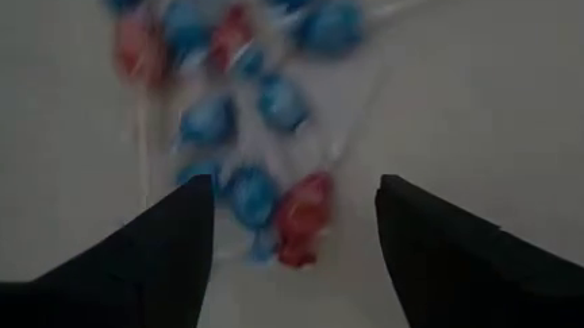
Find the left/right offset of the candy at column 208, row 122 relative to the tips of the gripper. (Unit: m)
Best guess: 0.032 meters to the left.

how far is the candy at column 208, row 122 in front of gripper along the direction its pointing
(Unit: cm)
Roughly 8.0 centimeters ahead of the tips.

